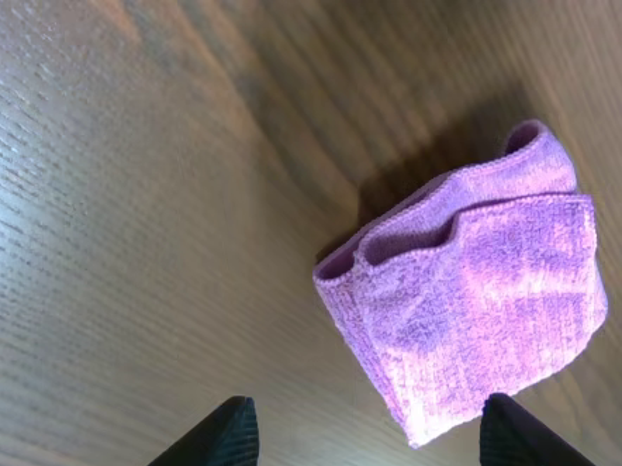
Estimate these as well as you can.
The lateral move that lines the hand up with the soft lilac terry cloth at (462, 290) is 49 millimeters to the right.
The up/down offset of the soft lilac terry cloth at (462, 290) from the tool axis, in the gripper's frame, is 41 millimeters down.
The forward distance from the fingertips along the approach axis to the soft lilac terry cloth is 122 millimeters.
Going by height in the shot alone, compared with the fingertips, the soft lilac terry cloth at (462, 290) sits higher.
